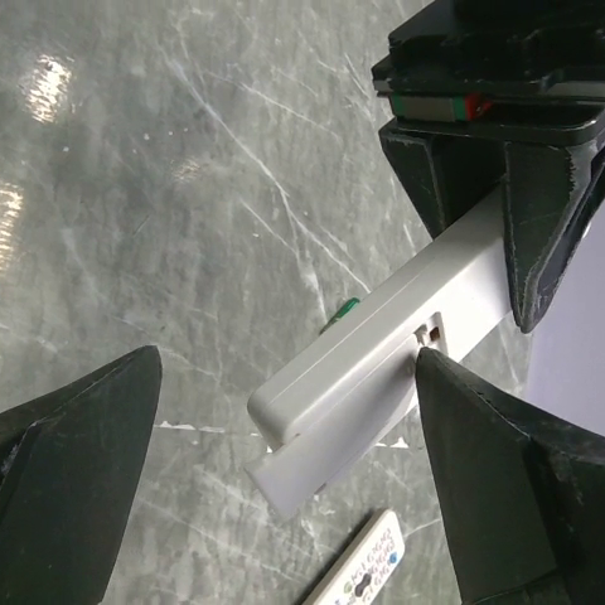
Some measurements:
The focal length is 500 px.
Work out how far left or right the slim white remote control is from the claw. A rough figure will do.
right 0.05 m
